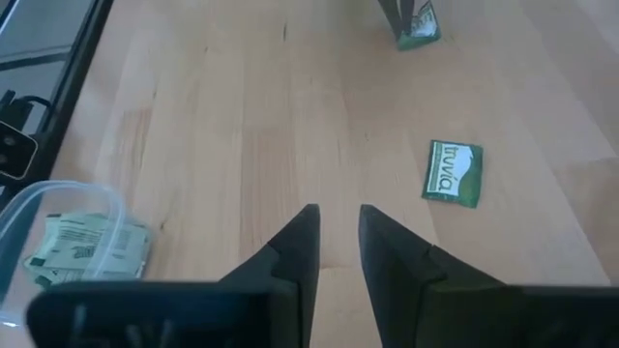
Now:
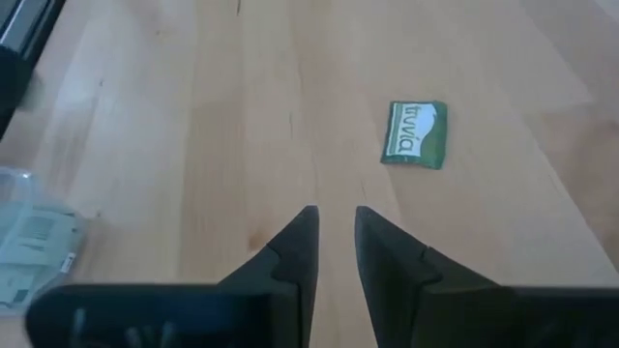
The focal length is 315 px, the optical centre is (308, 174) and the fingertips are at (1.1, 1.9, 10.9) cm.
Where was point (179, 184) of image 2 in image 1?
[236, 200]
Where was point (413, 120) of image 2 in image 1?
[451, 160]
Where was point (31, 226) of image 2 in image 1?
[119, 239]
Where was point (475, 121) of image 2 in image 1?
[507, 166]
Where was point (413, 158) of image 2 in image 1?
[452, 197]
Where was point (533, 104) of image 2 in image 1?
[560, 156]
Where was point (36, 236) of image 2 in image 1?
[121, 247]
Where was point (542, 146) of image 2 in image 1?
[566, 194]
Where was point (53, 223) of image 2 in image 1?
[130, 235]
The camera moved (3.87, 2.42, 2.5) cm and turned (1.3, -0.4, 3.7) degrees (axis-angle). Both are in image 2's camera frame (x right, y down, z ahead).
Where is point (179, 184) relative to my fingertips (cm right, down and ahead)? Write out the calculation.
Same point in image 1: (236, 200)
Lens distortion: small
With the camera's turn undone = (236, 200) rotated by (-1.3, 0.4, -3.7) degrees = (240, 212)
Shift in x = 240 - 179 = 61 px
Pixels from centre = 240 - 308 = -68 px
Depth = (focal length · move right - pixels from centre · move ahead) / shift = (315 · 3.87 - (-68) · 2.5) / 61 = (1219.05 - (-170)) / 61 = 1389.05 / 61 = 22.8 cm
Right of the camera = (x - centre x) · depth / focal length = (179 - 308) · 22.8 / 315 = -9.3 cm
Down from the camera = (y - centre y) · depth / focal length = (184 - 174) · 22.8 / 315 = 0.7 cm
Offset = (right, down, depth) - fingertips = (-9.3, 0.7, 22.8) - (1.1, 1.9, 10.9) = (-10.4, -1.2, 11.9) cm
Is that point where the fingertips would close? no
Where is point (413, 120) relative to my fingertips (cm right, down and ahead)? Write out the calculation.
Same point in image 1: (451, 160)
Lens distortion: small
With the camera's turn undone = (451, 160) rotated by (-1.3, 0.4, -3.7) degrees = (453, 158)
Shift in x = 453 - 413 = 40 px
Pixels from centre = 453 - 308 = 145 px
Depth = (focal length · move right - pixels from centre · move ahead) / shift = (315 · 3.87 - 145 · 2.5) / 40 = (1219.05 - 362.5) / 40 = 856.55 / 40 = 21.4 cm
Right of the camera = (x - centre x) · depth / focal length = (413 - 308) · 21.4 / 315 = 7.1 cm
Down from the camera = (y - centre y) · depth / focal length = (120 - 174) · 21.4 / 315 = -3.7 cm
Offset = (right, down, depth) - fingertips = (7.1, -3.7, 21.4) - (1.1, 1.9, 10.9) = (6.0, -5.6, 10.5) cm
Is that point where the fingertips would close? no
